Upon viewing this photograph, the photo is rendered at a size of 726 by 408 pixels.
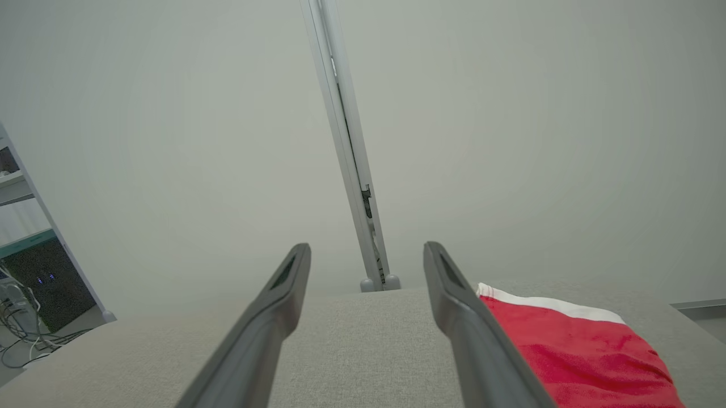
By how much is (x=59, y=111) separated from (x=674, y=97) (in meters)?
1.46

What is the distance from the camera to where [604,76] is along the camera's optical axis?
530 millimetres

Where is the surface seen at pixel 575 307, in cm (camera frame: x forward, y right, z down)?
(31.0, 24.2, 11.8)

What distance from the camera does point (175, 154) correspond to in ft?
2.43

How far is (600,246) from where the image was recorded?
63.9 cm

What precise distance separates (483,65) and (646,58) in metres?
0.30

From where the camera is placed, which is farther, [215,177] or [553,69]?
[215,177]

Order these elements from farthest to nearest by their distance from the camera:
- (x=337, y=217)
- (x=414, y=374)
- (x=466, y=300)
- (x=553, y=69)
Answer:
(x=337, y=217), (x=553, y=69), (x=414, y=374), (x=466, y=300)

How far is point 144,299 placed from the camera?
36.11 inches

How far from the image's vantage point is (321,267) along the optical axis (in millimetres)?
785

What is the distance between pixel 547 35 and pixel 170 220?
40.27 inches

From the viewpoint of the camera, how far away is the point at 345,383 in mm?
310

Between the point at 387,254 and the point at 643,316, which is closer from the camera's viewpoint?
the point at 643,316

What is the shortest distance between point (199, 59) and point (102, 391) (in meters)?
0.67

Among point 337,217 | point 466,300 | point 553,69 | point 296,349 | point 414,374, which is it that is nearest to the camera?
point 466,300

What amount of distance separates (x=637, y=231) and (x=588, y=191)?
0.15 meters

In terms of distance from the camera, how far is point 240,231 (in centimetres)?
78.7

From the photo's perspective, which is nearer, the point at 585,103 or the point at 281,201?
the point at 585,103

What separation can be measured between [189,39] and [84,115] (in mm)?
387

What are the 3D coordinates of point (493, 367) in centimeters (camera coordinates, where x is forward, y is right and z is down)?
(6.3, 3.0, 3.7)

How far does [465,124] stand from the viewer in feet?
2.03

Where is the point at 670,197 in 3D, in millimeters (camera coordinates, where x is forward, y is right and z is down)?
(572, 663, -13)

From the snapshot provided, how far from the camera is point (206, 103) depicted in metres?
0.69
